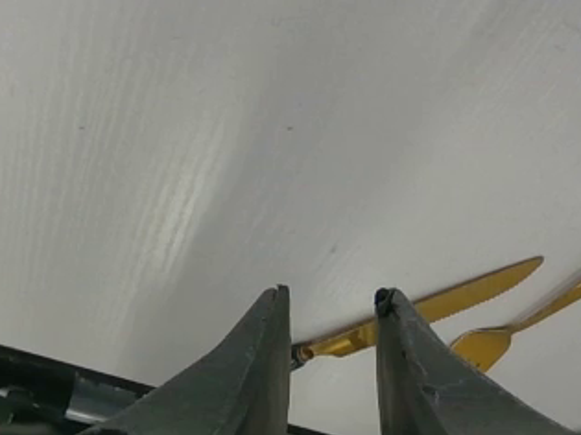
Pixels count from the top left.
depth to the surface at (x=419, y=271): 11.2 in.
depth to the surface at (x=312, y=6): 8.1 in.
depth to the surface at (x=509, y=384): 13.3 in.
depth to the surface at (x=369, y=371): 13.3 in.
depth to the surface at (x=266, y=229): 10.9 in.
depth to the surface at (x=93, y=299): 12.7 in.
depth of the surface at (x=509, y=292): 11.3 in.
